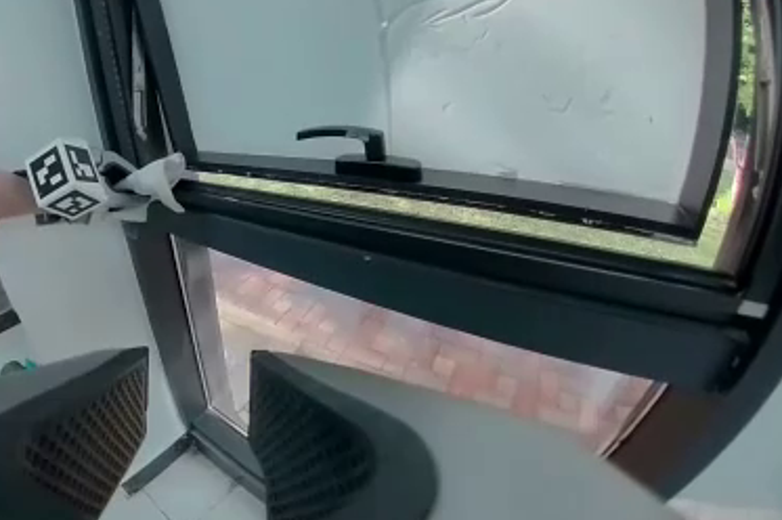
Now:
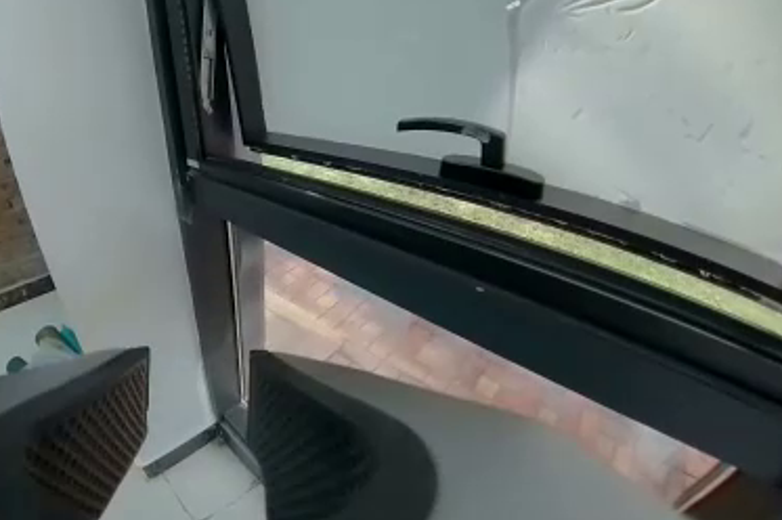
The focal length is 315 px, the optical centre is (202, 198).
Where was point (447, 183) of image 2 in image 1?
[344, 178]
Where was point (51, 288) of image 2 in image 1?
[14, 322]
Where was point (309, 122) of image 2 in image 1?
[230, 140]
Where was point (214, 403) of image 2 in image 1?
[182, 413]
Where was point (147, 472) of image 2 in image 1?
[126, 489]
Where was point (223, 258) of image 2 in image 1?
[171, 272]
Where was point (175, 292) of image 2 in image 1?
[129, 306]
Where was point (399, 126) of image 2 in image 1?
[298, 136]
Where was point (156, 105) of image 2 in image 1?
[96, 136]
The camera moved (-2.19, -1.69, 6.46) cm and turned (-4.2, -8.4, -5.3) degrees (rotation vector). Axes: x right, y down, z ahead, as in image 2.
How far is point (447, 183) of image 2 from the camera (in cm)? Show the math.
Match in image 1: (344, 178)
Lens distortion: too large to triangulate
Depth by eye ≈ 28.3 cm
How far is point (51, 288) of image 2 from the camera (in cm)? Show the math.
Match in image 1: (14, 322)
Lens distortion: too large to triangulate
Depth by eye ≈ 166.2 cm
